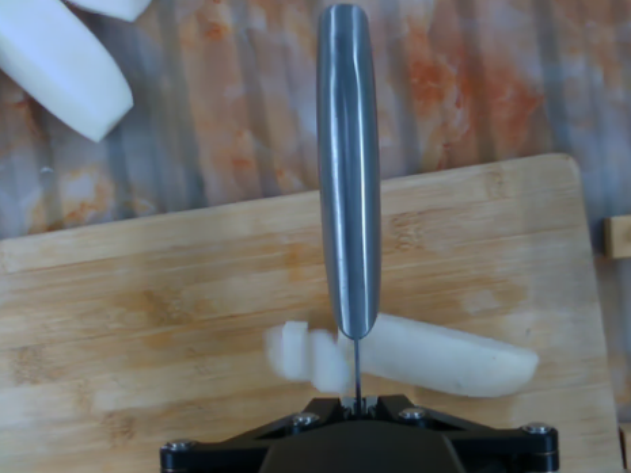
- greater camera distance (the surface at 521,205, the surface at 362,156): The surface at 521,205.
- the surface at 91,168 camera range: 36 cm.
- the surface at 266,209 depth estimate: 33 cm.
- d(the surface at 266,209, the surface at 372,182): 17 cm.
- depth reading for the surface at 372,182: 16 cm.
- the surface at 559,206 distance to camera: 31 cm.
